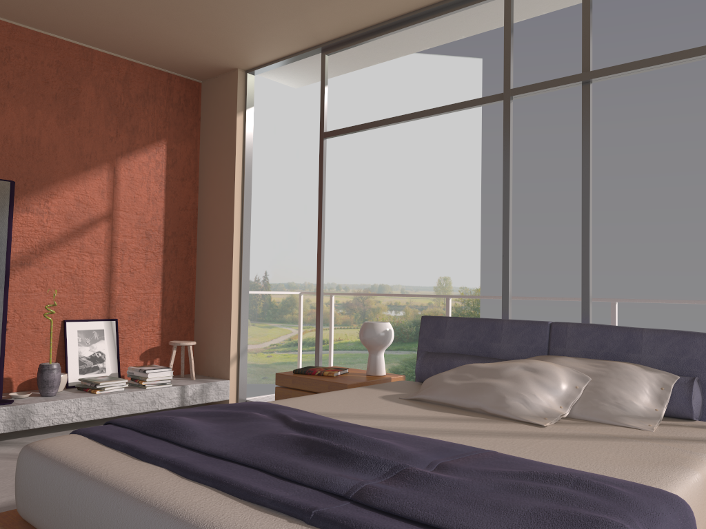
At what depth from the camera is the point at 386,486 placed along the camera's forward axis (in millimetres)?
1566

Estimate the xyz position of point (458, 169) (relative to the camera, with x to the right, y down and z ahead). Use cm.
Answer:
(411, -368, 2374)

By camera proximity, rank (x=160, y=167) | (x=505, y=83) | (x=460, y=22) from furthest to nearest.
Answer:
(x=160, y=167), (x=460, y=22), (x=505, y=83)

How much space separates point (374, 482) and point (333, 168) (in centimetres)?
2180

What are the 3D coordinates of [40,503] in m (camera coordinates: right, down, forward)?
(-0.97, 0.74, 1.90)

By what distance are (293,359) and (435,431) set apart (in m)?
20.5

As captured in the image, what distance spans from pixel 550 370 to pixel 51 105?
4392 mm

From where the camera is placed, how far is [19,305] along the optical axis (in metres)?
4.78

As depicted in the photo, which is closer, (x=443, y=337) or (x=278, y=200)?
(x=443, y=337)

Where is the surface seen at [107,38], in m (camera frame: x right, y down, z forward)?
(-2.03, -1.87, 5.07)

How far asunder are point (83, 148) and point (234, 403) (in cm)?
343

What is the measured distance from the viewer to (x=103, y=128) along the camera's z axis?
17.4 ft

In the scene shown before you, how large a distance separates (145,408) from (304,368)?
173cm

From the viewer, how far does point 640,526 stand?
1.39 m

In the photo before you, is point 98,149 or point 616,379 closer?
point 616,379

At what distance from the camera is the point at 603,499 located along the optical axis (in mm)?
1516

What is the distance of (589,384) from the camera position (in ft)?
8.97

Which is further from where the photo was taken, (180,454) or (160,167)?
(160,167)

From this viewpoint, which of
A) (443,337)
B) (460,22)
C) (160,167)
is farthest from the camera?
(160,167)

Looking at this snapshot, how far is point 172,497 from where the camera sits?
5.12ft

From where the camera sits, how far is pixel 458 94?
23.9m

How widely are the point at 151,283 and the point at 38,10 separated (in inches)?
93.7

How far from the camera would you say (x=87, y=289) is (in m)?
5.19
